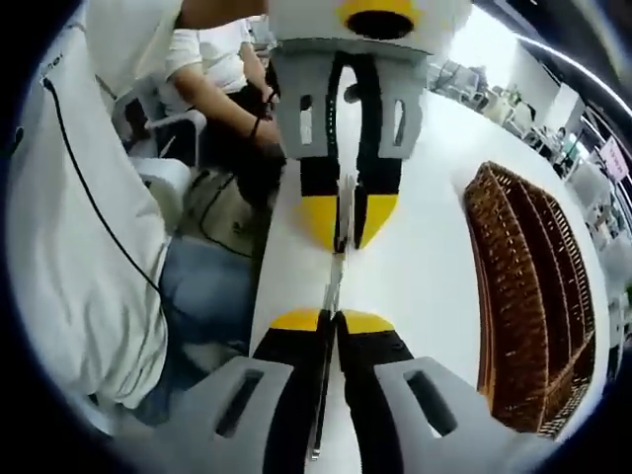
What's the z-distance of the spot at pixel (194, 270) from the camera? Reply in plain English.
The spot at pixel (194, 270) lies at roughly 30.0 centimetres from the camera.
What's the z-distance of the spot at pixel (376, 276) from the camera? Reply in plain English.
The spot at pixel (376, 276) lies at roughly 14.3 centimetres from the camera.
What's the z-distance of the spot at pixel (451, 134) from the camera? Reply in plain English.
The spot at pixel (451, 134) lies at roughly 32.6 centimetres from the camera.
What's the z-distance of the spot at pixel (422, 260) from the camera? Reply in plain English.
The spot at pixel (422, 260) lies at roughly 15.7 centimetres from the camera.
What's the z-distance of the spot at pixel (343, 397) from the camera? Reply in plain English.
The spot at pixel (343, 397) lies at roughly 9.2 centimetres from the camera.
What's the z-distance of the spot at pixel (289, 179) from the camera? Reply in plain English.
The spot at pixel (289, 179) lies at roughly 18.4 centimetres from the camera.
